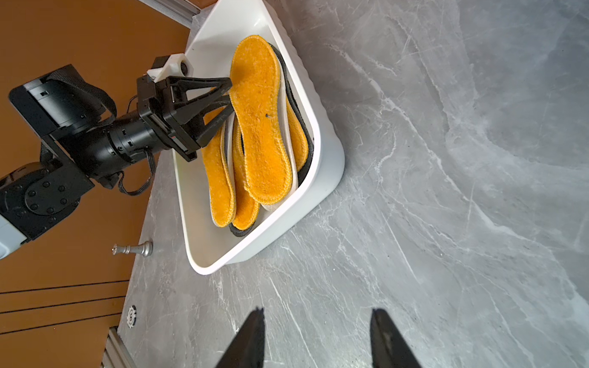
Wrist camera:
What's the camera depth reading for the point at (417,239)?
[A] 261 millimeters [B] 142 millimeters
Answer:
[A] 261 millimeters
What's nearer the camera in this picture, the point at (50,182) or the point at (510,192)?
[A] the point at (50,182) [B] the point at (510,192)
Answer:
[B] the point at (510,192)
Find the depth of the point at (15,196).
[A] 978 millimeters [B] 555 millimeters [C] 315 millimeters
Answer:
[C] 315 millimeters
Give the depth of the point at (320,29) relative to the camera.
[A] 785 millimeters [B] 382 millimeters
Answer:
[B] 382 millimeters
